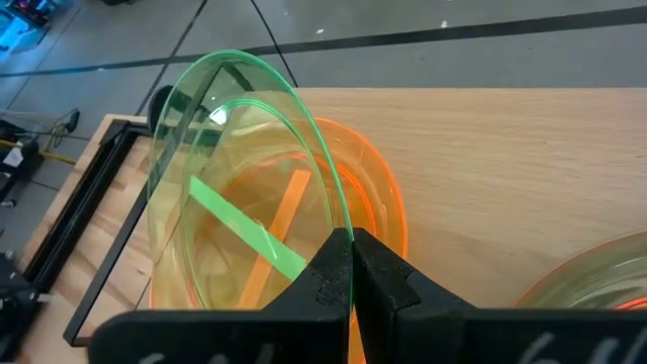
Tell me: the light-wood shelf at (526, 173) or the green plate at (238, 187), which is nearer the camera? the light-wood shelf
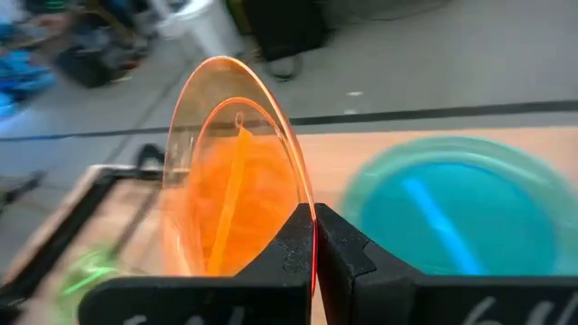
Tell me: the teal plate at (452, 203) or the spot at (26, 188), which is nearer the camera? the teal plate at (452, 203)
